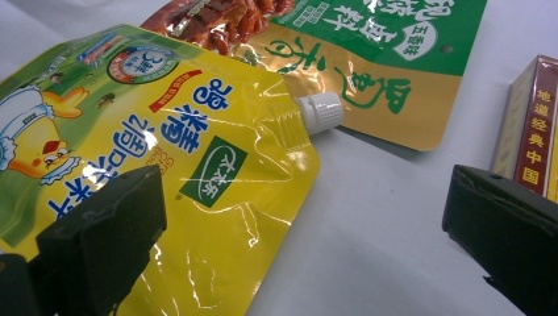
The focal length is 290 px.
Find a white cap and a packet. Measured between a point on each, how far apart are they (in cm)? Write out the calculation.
White cap: at (320, 105), depth ≈ 14.9 cm
Packet: at (126, 102), depth ≈ 15.0 cm
Offset in the image plane ≈ 10.2 cm
Depth offset = 15.0 - 14.9 = 0.1 cm
Distance = sqrt(offset in the image plane^2 + depth offset^2) = sqrt(10.2^2 + 0.1^2) = 10.2 cm
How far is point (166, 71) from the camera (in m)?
0.165
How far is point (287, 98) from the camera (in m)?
0.157
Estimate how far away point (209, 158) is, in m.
0.139
